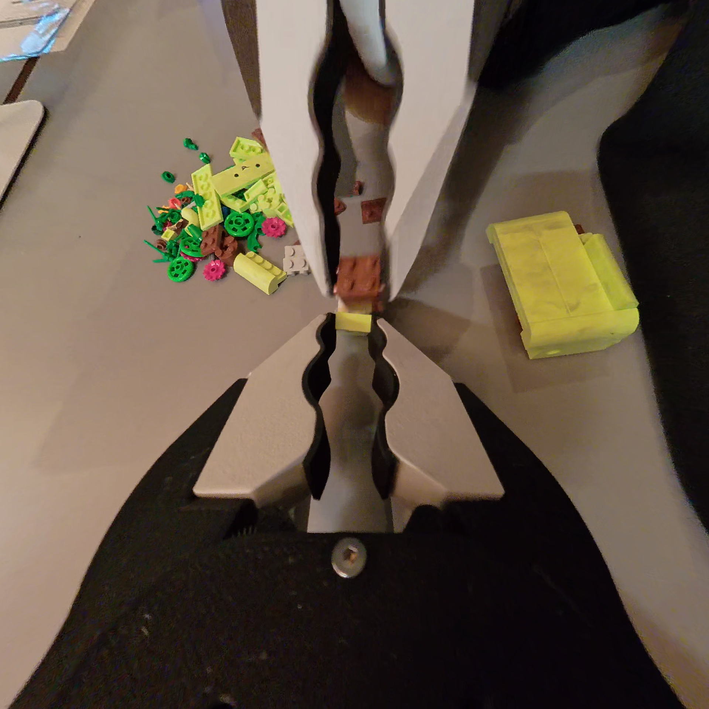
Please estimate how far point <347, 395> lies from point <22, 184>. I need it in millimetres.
363mm

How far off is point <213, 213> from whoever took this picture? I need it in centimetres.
19.3cm

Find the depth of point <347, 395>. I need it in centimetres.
15.6cm

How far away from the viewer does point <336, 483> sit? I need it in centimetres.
14.4cm

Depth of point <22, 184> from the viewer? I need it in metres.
0.270m

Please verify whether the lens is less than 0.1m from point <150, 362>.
no

